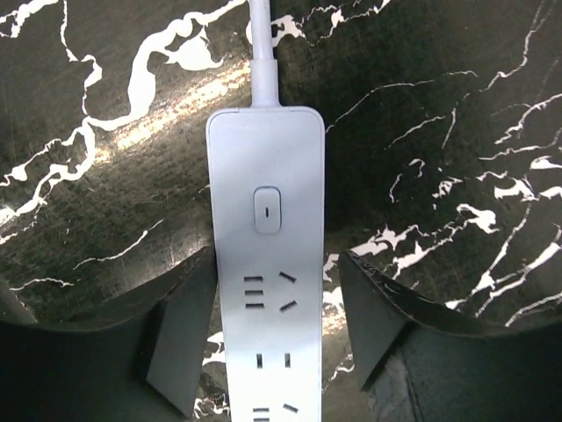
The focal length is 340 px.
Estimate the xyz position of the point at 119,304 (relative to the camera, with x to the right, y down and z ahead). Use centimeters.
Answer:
(-4.1, 2.3, 8.5)

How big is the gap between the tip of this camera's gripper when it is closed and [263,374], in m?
0.054

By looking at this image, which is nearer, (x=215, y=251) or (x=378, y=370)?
(x=378, y=370)

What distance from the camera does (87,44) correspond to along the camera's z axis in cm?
14.0

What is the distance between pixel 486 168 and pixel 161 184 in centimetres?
15.0

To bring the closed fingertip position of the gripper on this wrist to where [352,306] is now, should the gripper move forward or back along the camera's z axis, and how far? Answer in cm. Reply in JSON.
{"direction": "back", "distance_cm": 2.9}

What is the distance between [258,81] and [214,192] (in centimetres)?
4.5

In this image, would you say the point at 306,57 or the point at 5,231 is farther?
the point at 5,231

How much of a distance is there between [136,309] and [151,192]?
0.288ft

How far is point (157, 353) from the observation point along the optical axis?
7.6 centimetres

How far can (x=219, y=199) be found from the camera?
0.131 meters

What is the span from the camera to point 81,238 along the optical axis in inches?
6.48

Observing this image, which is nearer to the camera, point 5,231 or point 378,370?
point 378,370

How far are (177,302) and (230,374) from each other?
80 mm

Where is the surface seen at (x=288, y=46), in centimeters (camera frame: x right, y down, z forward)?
(0.3, -7.0, 14.1)

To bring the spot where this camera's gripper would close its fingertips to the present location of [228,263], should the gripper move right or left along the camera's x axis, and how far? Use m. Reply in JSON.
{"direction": "left", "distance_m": 0.020}

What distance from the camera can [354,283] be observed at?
4.65 inches

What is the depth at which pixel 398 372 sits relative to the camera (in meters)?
0.076

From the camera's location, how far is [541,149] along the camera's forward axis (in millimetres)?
154

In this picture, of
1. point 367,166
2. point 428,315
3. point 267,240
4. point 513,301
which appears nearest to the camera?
point 428,315

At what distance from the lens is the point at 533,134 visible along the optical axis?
0.152 meters

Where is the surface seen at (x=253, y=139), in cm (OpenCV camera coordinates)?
(-1.0, -2.7, 12.4)

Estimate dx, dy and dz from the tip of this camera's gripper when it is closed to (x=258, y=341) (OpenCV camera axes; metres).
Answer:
(-0.008, 0.036, 0.000)

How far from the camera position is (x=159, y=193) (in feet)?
0.520

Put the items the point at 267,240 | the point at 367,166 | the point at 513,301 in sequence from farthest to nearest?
the point at 513,301 → the point at 367,166 → the point at 267,240

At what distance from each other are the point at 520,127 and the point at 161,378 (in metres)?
0.171

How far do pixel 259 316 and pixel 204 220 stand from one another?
0.169 ft
